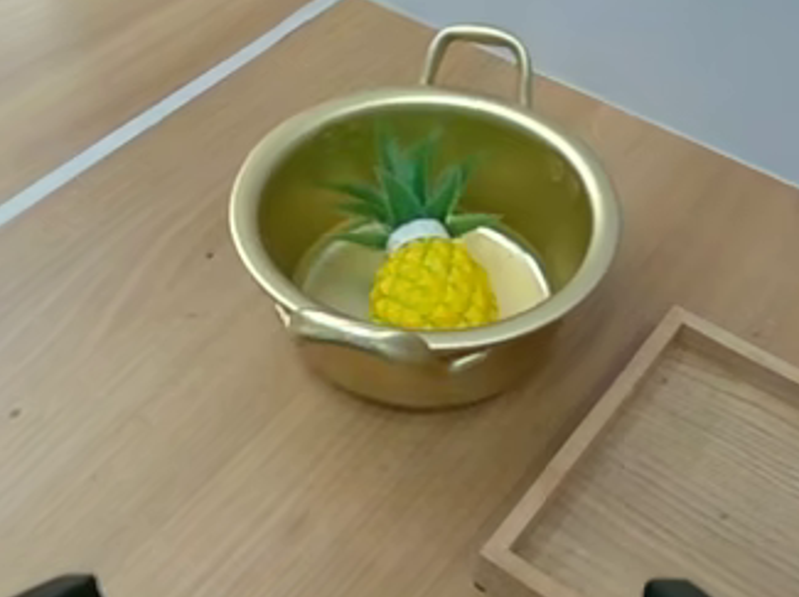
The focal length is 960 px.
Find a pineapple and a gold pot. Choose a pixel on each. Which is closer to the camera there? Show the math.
Pineapple: at (431, 283), depth: about 39.7 cm
Gold pot: at (534, 178), depth: about 45.9 cm
Depths: 39.7 < 45.9
Closer to the camera: pineapple
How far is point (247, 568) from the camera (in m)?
0.373
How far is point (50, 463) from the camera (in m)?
0.397
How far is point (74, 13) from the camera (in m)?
0.607
